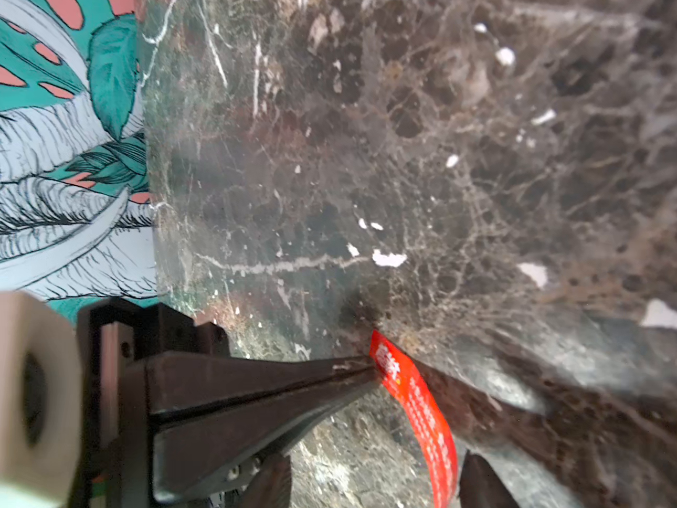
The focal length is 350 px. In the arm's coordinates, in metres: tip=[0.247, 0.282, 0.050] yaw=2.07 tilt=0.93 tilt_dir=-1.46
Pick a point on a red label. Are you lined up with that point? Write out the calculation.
Red label: at (403, 380)
Going straight down, the gripper lands at: (461, 415)
Error right in the image: about -0.026 m
Error up in the image: about 0.002 m
Image right, in the arm's axes = (cos(yaw), sin(yaw)) = (cos(2.07), sin(2.07)) = (-0.479, 0.878)
Image up, in the arm's axes = (-sin(yaw), cos(yaw)) = (-0.878, -0.479)
Move = error right * image right + error up * image up = -0.026 * (-0.479, 0.878) + 0.002 * (-0.878, -0.479) = (0.011, -0.024) m
New position = tip + move = (0.247, 0.282) + (0.011, -0.024) = (0.258, 0.258) m
Distance to move = sqrt(0.011^2 + (-0.024)^2) = 0.026 m
Lined up (within 0.02 m)? 0.026 >= 0.02, so no
